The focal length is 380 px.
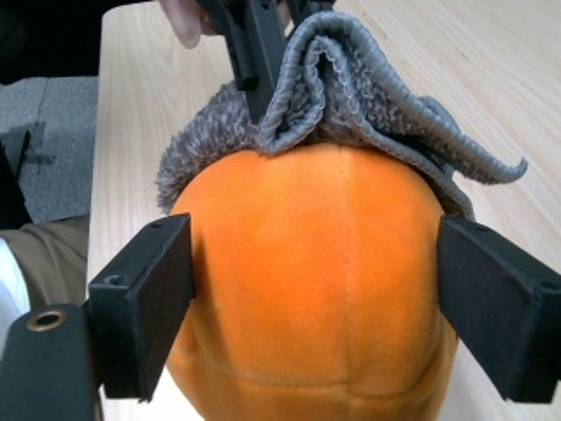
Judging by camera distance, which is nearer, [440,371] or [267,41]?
[440,371]

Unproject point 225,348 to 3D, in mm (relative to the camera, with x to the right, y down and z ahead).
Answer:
(-13, 32, 88)

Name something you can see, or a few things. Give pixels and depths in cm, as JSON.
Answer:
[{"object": "ball", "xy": [316, 281], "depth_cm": 8.2}]

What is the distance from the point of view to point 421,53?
37.2 centimetres

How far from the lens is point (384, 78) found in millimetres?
104

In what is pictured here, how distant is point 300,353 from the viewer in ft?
0.27

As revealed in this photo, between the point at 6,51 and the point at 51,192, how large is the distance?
975mm

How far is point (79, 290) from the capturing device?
12.66 inches

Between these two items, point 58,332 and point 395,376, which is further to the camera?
point 395,376

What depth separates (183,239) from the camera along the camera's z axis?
8.9 centimetres

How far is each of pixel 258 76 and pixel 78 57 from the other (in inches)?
53.58

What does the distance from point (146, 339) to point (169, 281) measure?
14mm

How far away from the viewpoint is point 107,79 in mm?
362

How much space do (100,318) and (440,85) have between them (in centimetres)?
35.0

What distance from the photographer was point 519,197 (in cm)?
25.8

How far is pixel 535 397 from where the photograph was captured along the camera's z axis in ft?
0.23

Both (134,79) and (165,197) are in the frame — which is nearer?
(165,197)

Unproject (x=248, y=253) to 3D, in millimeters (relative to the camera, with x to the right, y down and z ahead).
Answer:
(-7, 10, 87)
